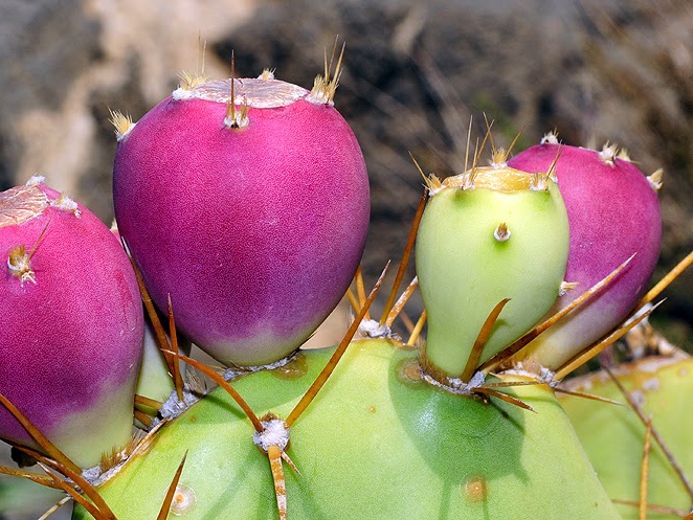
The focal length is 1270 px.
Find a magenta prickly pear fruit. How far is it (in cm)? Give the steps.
Location: (244, 212)
Opposite edges: (221, 81), (267, 361)
Apparent span = sqrt((267 - 221)^2 + (361 - 81)^2) = 284 px
True span: about 5.9 cm
Depth = focal length * true span / apparent span = 1270 * 5.9 / 284 = 26.4 cm
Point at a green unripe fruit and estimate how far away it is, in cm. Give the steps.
Location: (488, 260)
Opposite edges: (448, 375), (519, 172)
Apparent span = sqrt((519 - 448)^2 + (375 - 172)^2) = 215 px
True span: about 4.3 cm
Depth = focal length * true span / apparent span = 1270 * 4.3 / 215 = 25.4 cm
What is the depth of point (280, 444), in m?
0.262
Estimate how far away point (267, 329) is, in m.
0.273
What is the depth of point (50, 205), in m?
0.258
